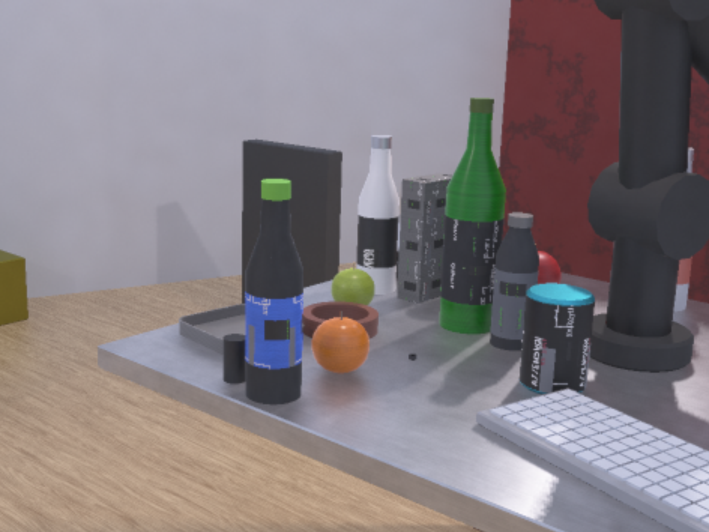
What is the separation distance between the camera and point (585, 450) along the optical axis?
860 mm

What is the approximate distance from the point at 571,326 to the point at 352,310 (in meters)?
0.343

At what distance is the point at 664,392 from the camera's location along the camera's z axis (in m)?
1.045

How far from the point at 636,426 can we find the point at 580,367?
0.118 metres

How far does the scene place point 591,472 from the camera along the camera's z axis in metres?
0.823

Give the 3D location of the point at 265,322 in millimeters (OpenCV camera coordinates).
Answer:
(-92, 58, 953)

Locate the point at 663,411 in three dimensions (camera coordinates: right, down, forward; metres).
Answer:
(0.327, 0.154, 0.995)

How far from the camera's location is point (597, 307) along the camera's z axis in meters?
1.359

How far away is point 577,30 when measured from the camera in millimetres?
1650

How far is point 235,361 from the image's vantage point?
1021 millimetres

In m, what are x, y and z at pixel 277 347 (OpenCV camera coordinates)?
(-0.080, 0.084, 0.960)

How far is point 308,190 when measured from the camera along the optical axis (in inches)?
114.36

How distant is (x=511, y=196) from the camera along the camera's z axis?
1794mm

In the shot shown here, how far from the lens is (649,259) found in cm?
109.8
